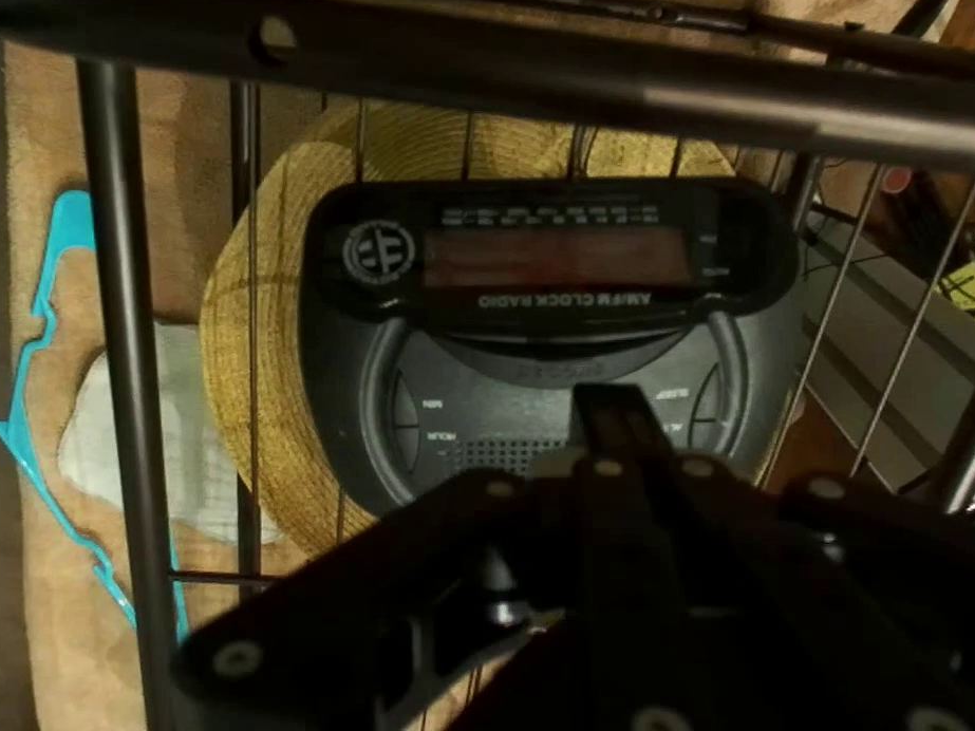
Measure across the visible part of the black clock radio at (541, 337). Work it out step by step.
Physical size ≈ 13.3 cm
Edges: (301, 353), (799, 320)
Size in the image = sqrt((799 - 301)^2 + (353 - 320)^2) = 499 px
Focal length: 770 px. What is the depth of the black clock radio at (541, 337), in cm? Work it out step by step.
Distance from the camera = focal length * physical size / size in the image = 770 * 13.3 / 499 = 20.5 cm
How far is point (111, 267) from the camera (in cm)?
22.7
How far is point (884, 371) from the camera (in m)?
0.40
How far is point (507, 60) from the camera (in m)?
0.13
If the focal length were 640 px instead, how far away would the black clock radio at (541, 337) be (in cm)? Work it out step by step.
Distance from the camera = focal length * physical size / size in the image = 640 * 13.3 / 499 = 17.1 cm
